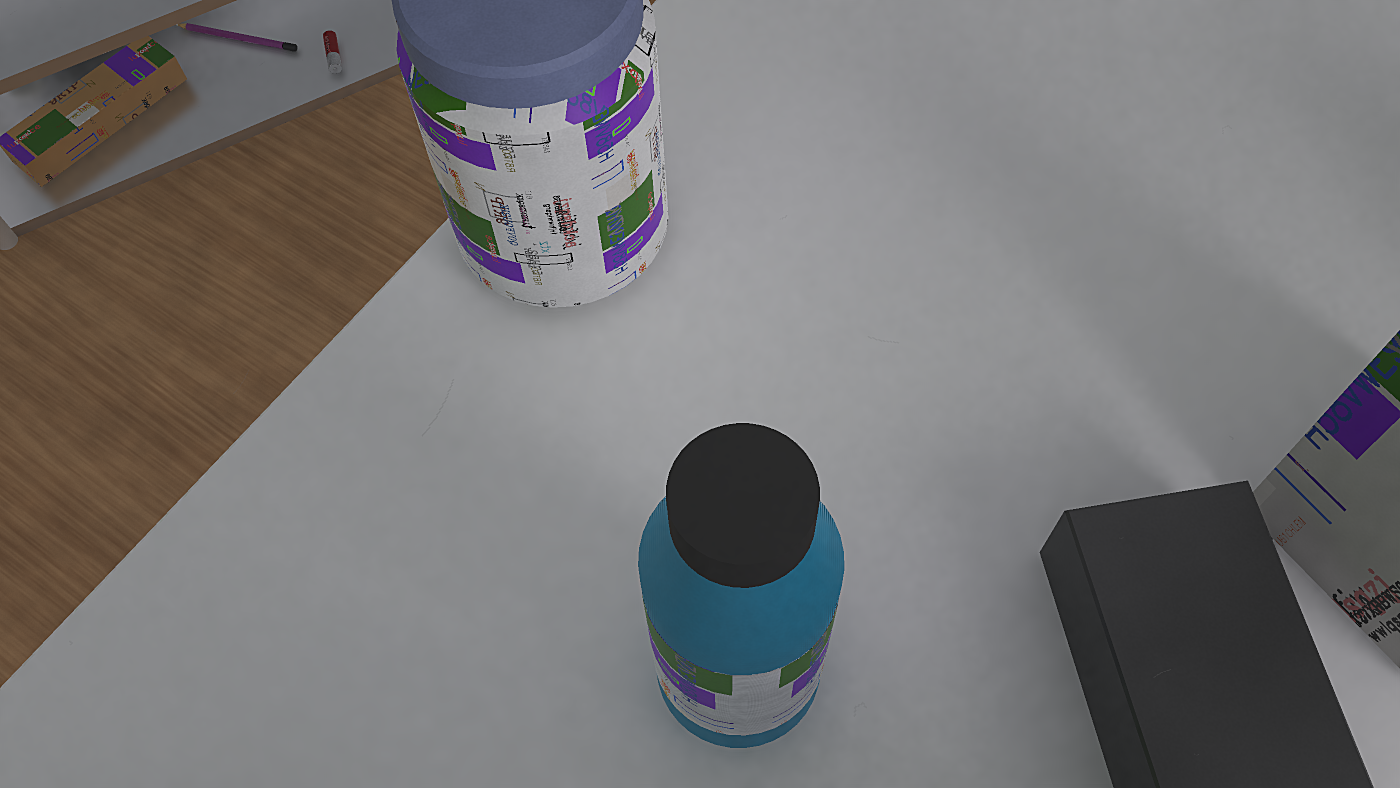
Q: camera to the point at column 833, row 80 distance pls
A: 44.9 centimetres
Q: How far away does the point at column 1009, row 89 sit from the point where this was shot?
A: 44.6 centimetres
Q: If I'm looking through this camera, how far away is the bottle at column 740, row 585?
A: 24.8 centimetres
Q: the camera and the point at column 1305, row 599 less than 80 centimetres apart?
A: Yes
